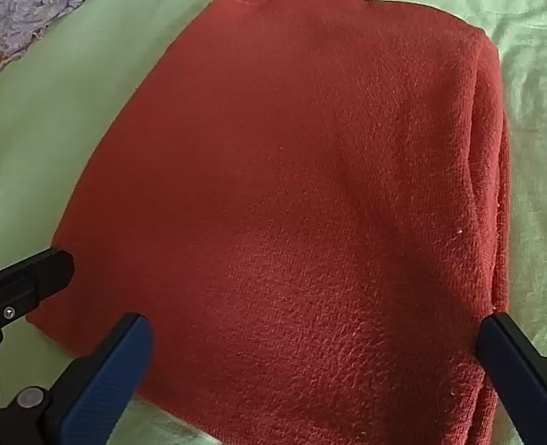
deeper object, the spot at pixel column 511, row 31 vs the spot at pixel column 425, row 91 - The spot at pixel column 511, row 31
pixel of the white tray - Not in view
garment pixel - column 318, row 230
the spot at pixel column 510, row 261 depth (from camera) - 0.154 meters
